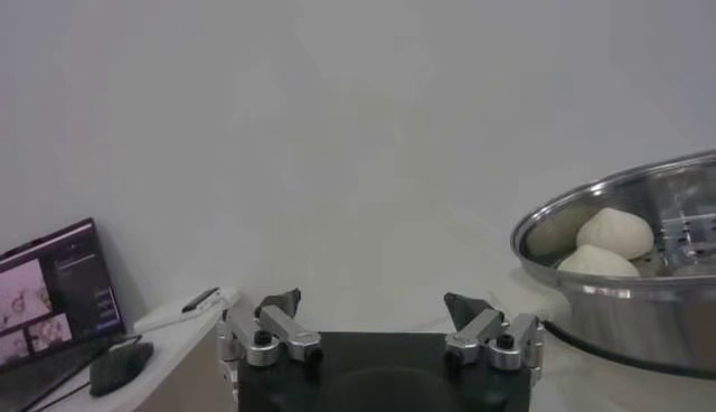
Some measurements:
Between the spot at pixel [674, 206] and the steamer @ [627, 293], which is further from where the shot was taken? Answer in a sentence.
As for the steamer @ [627, 293] and the spot at pixel [674, 206], the farther away is the spot at pixel [674, 206].

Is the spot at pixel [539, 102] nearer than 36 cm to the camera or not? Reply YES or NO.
NO.

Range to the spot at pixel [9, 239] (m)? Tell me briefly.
The depth of the spot at pixel [9, 239] is 0.818 m.

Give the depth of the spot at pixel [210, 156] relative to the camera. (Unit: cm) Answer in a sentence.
From the viewpoint of this photo, the spot at pixel [210, 156] is 73.8 cm away.

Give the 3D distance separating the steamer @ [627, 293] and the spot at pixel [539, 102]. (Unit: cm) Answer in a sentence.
The direct distance between the steamer @ [627, 293] and the spot at pixel [539, 102] works out to 49.1 cm.

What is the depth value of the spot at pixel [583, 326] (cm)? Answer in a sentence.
The spot at pixel [583, 326] is at a depth of 29.9 cm.

